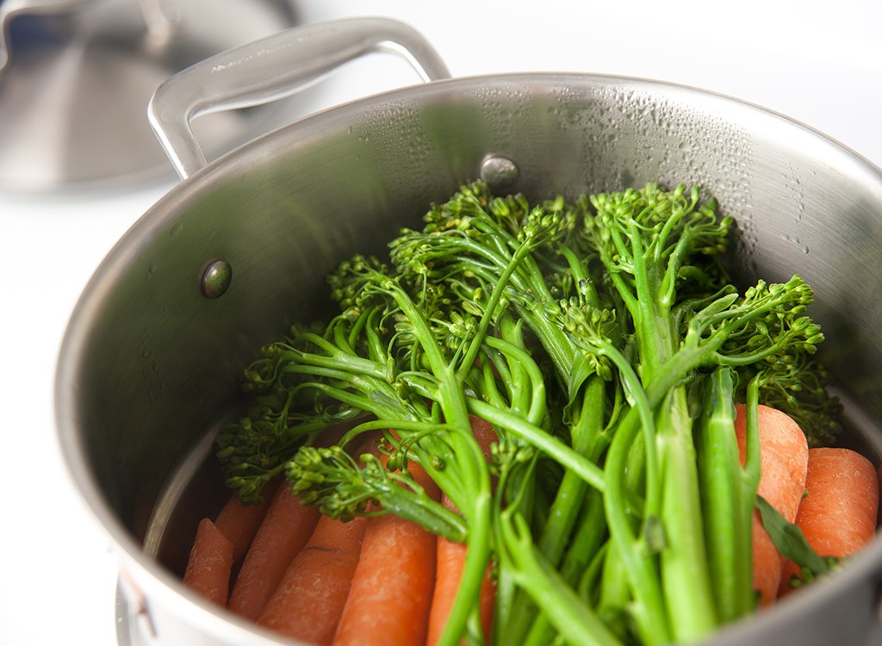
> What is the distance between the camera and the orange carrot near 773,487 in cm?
About 37.4 centimeters.
